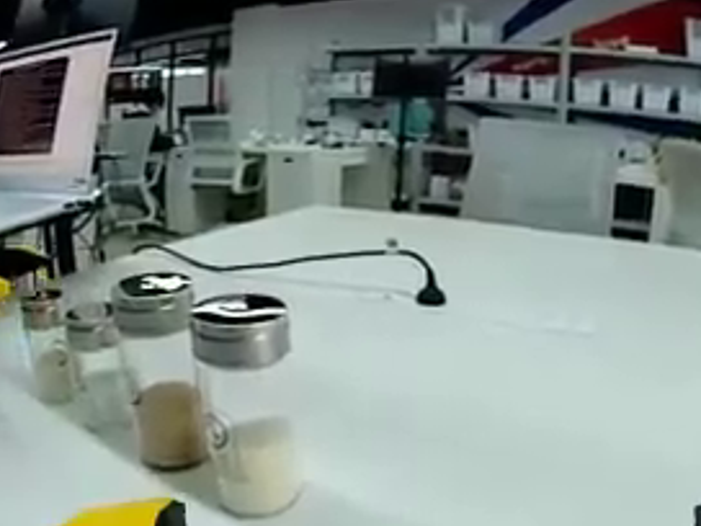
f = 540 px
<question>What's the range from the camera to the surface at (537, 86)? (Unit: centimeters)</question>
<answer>480 cm</answer>
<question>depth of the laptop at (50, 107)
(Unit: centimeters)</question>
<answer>75 cm</answer>
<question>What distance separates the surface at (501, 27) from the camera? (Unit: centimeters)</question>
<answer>489 cm</answer>
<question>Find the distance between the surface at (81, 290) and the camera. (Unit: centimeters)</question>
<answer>71 cm</answer>
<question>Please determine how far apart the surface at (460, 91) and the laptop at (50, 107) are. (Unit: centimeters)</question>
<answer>494 cm</answer>
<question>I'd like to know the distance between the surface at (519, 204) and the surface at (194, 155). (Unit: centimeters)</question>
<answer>310 cm</answer>
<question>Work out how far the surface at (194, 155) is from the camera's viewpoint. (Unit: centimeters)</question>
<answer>404 cm</answer>
